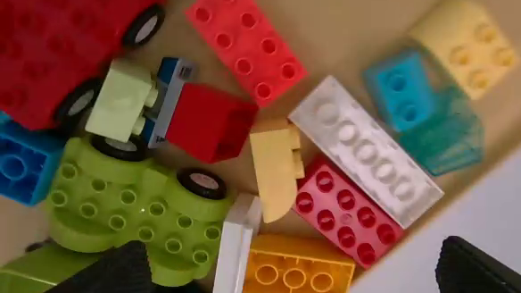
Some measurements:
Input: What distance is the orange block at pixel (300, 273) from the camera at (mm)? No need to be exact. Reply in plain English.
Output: 204 millimetres from the camera.
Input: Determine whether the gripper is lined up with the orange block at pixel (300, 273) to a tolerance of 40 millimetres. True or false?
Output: False.
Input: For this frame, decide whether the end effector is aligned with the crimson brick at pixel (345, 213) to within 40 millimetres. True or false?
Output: False.
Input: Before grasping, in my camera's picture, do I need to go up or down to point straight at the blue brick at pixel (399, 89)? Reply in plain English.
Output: The answer is up.
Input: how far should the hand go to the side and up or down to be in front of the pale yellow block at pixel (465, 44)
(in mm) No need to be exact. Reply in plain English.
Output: Move 90 millimetres to the right and 34 millimetres up to align with the pale yellow block at pixel (465, 44).
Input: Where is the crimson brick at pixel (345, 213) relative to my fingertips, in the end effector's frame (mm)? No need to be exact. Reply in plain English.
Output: In the tool frame, the offset from the fingertips to the crimson brick at pixel (345, 213) is 29 millimetres to the right, 55 millimetres down and 87 millimetres forward.
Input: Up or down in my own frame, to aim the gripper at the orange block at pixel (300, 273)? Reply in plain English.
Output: To aim directly at the orange block at pixel (300, 273), the end effector must shift, in its own frame, down.
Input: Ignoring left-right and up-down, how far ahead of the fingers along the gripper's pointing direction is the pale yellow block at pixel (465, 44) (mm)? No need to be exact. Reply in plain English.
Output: 114 millimetres.
